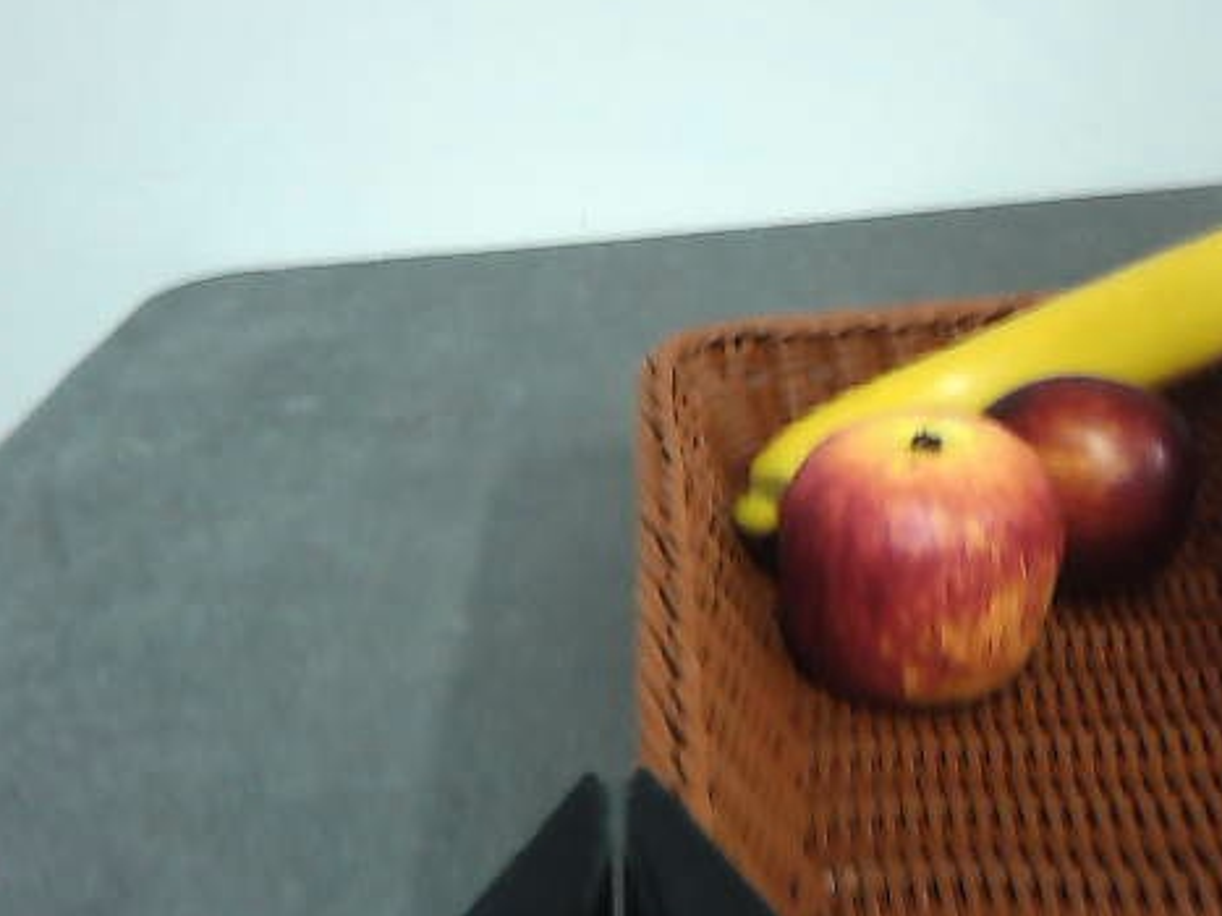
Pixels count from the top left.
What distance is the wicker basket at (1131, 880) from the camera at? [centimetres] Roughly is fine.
26 cm
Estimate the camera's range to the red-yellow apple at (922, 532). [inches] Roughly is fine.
11 in
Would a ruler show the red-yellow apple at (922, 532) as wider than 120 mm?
No
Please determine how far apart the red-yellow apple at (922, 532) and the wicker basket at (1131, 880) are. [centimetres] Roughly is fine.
9 cm
